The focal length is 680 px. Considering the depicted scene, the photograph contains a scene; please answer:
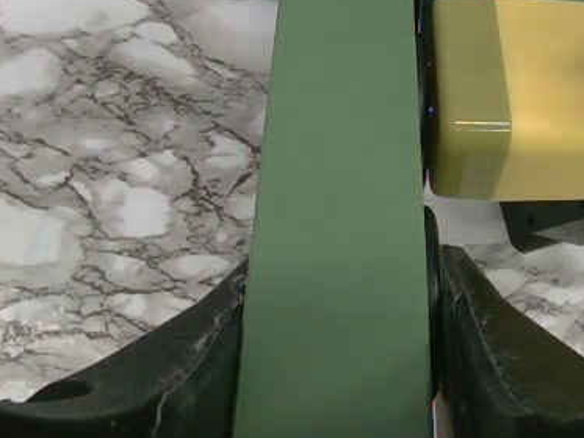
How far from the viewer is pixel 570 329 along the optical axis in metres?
0.343

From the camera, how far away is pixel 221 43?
0.315 metres

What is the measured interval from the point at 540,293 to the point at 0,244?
0.248 meters

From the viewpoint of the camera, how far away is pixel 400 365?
0.099 metres

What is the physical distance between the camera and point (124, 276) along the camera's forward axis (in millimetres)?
280

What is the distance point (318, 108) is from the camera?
0.122 meters

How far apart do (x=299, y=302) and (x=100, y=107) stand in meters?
0.211

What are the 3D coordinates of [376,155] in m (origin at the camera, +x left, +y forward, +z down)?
(-0.015, 0.116, -0.011)

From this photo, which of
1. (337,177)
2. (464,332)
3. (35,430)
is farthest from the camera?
(337,177)

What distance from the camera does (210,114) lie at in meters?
0.306

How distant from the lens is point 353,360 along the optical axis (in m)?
0.100

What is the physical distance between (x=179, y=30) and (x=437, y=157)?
20.9 cm

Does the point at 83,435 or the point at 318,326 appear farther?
the point at 318,326

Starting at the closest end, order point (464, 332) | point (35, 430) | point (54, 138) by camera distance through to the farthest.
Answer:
point (35, 430) < point (464, 332) < point (54, 138)

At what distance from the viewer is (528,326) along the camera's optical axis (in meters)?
0.095

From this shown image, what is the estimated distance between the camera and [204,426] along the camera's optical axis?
0.259 ft

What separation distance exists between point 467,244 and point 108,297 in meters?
0.168

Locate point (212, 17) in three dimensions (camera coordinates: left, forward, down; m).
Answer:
(0.036, 0.316, -0.093)

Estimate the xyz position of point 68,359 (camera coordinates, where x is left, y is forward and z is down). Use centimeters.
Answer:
(8.1, 26.7, 5.1)

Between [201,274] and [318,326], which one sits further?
[201,274]

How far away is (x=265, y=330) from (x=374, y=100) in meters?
0.046

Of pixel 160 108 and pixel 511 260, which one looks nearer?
pixel 160 108

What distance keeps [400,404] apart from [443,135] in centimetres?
5.3
